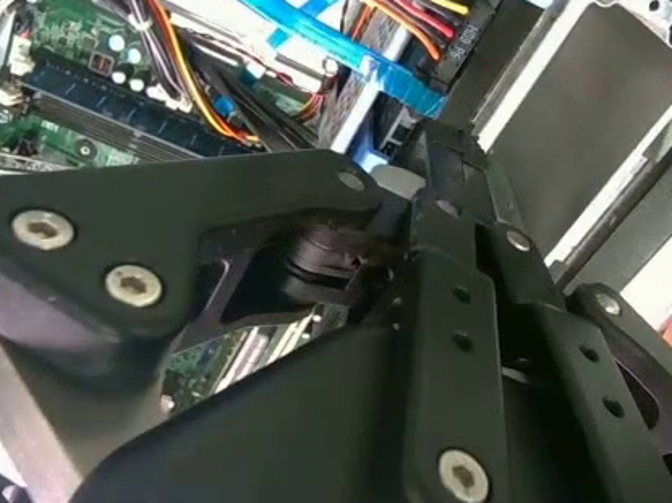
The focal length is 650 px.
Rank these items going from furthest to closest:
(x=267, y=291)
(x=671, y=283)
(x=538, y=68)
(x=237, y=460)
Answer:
(x=671, y=283) > (x=538, y=68) > (x=267, y=291) > (x=237, y=460)

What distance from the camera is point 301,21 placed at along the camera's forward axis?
176 mm

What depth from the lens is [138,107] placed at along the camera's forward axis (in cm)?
33.4

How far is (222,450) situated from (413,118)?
0.484 feet

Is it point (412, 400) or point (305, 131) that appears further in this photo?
point (305, 131)

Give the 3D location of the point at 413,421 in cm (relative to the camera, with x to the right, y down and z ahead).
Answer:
(0.8, 1.7, 6.7)

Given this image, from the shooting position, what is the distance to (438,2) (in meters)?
0.170

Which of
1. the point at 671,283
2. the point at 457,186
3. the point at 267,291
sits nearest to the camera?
the point at 267,291

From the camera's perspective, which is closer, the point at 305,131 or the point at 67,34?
the point at 305,131

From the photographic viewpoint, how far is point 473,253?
0.366ft

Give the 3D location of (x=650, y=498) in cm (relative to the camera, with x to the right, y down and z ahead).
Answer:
(3.5, 2.7, 7.0)

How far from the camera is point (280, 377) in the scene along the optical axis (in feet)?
0.246

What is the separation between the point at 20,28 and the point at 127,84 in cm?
5.5

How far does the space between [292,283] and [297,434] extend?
4.2cm

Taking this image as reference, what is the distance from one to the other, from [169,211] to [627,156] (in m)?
0.153

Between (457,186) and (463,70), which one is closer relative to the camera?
(457,186)

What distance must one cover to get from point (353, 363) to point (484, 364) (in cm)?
1.6

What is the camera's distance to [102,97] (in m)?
0.328

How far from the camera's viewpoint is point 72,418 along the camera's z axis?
6.9 cm

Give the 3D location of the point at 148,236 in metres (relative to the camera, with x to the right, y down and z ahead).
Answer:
(-0.022, -0.002, 0.080)

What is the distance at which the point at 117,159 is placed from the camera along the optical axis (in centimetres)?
37.0

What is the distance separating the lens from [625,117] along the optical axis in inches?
8.87

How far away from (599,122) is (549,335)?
18.0 cm
